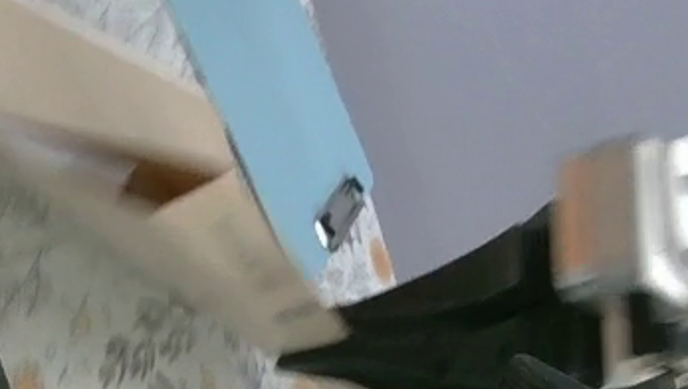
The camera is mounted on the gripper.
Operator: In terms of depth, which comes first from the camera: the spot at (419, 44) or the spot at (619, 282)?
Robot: spot at (619, 282)
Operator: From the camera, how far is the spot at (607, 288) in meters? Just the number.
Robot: 0.222
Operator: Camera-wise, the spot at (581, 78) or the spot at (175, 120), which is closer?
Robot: spot at (175, 120)
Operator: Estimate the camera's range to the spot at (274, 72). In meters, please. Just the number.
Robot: 0.641
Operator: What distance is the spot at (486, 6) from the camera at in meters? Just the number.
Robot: 0.782
